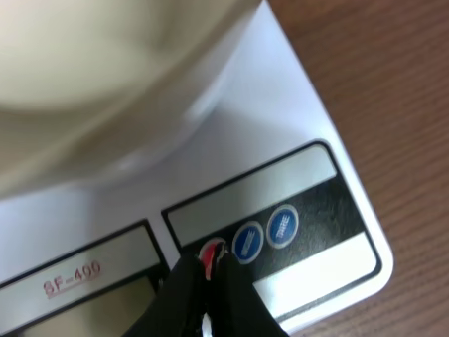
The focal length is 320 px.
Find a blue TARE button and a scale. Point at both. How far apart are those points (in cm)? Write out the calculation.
Blue TARE button: at (249, 236), depth ~ 11.9 cm
Scale: at (68, 251), depth ~ 11.8 cm
Difference across the image ~ 6.7 cm
Depth difference = 11.9 - 11.8 = 0.1 cm
Straight-line distance = sqrt(difference across the image**2 + depth difference**2) = sqrt(6.7**2 + 0.1**2) = 6.7 cm
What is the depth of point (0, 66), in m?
0.117
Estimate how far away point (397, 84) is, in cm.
14.5
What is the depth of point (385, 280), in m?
0.120
